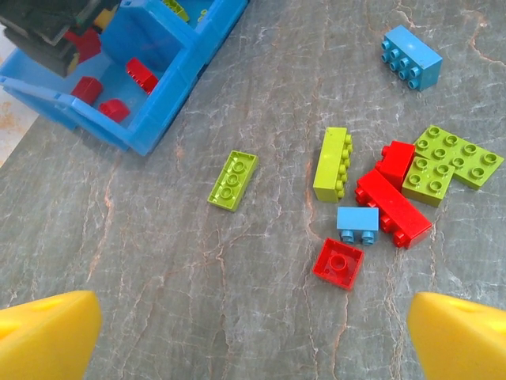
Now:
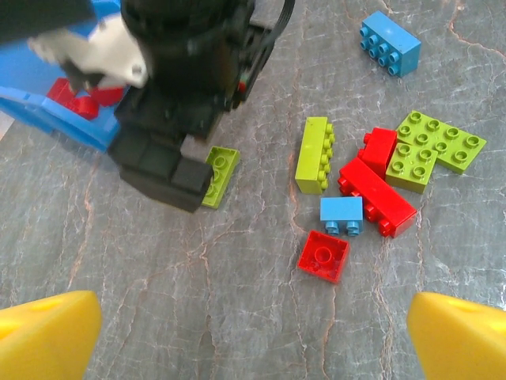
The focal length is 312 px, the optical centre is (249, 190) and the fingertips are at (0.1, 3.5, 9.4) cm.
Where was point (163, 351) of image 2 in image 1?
[177, 347]
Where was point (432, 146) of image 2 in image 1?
[450, 161]
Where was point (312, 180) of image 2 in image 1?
[330, 189]
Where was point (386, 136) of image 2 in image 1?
[404, 149]
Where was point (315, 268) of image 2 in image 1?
[329, 274]
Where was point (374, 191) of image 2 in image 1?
[390, 202]
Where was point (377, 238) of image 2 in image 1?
[391, 248]
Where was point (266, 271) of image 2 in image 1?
[281, 275]
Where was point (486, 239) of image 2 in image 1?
[500, 255]
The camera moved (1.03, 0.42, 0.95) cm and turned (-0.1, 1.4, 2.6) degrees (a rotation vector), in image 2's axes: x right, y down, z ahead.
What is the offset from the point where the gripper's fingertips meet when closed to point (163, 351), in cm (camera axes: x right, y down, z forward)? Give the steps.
Same point in image 1: (177, 347)
Lens distortion: small, but the point shifts too little to triangulate reliably
Depth: about 27.8 cm
Right of the camera: about -7.7 cm
Down from the camera: about 14.5 cm
From the fingertips = (right, down, depth) - fingertips = (-7.7, 14.5, 27.8) - (0.1, 3.5, 9.4) = (-7.8, 11.0, 18.4) cm
Would closing now pinch that exact spot? no
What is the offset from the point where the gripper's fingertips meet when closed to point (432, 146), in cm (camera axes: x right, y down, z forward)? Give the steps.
Same point in image 1: (450, 161)
Lens distortion: small
Without the rotation = (450, 161) rotated by (0.1, -1.4, -2.6) degrees = (438, 152)
Shift in x = 438 - 432 = 6 px, too small to triangulate
Depth: about 26.0 cm
Right of the camera: about 15.5 cm
Down from the camera: about -3.8 cm
From the fingertips = (right, down, depth) - fingertips = (15.5, -3.8, 26.0) - (0.1, 3.5, 9.4) = (15.4, -7.3, 16.6) cm
Would closing now pinch that exact spot? no
